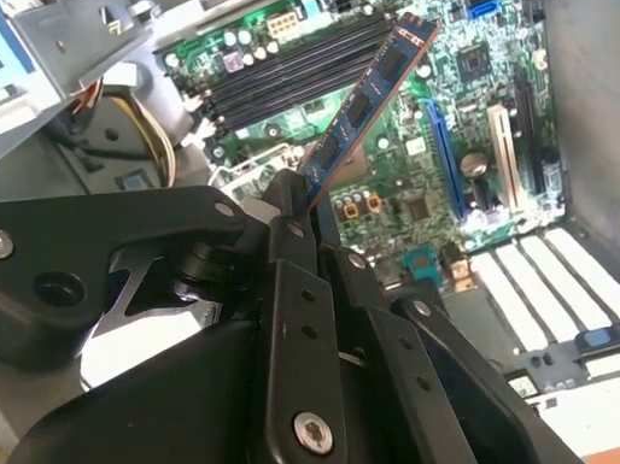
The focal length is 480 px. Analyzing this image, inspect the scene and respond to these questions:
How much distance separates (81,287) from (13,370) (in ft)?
0.05

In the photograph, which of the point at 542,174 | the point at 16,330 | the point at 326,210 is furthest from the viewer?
the point at 542,174

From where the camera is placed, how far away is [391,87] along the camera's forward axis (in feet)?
0.42

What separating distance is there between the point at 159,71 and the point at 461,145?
8.92 inches

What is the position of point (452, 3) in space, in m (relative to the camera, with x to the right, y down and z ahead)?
(0.092, -0.148, 0.307)

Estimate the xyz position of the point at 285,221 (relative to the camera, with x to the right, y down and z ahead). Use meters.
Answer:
(-0.006, -0.003, 0.122)

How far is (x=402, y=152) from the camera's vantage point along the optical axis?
361mm

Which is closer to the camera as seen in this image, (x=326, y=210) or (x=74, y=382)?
(x=74, y=382)

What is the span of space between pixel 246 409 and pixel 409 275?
33.5cm

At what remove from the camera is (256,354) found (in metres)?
0.08

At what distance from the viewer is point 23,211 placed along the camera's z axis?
76 millimetres

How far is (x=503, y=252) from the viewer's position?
40.5 cm

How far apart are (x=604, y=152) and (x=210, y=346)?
0.32 meters

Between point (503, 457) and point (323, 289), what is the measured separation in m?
0.04

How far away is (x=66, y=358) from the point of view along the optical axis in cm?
6.7

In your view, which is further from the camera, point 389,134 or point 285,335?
point 389,134

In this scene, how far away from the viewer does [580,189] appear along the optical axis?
36.8 cm

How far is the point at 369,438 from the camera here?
0.08m

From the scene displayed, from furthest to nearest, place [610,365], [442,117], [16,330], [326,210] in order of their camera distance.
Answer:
[442,117] > [610,365] > [326,210] > [16,330]

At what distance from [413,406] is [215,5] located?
0.994 feet

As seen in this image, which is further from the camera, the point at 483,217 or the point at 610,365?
the point at 483,217

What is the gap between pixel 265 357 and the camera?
74 mm

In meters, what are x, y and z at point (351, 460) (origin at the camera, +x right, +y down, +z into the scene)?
(0.006, 0.033, 0.070)
